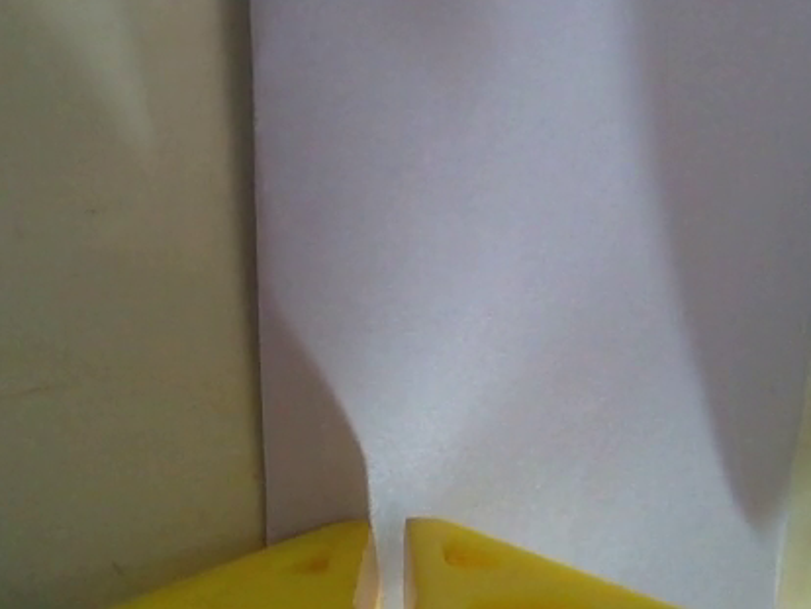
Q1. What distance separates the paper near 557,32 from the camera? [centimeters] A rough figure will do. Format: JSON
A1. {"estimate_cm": 9}

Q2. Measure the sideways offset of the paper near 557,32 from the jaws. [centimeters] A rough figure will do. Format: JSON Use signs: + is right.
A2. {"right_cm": 2}

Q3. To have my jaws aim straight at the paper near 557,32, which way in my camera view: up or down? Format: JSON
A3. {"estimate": "up"}

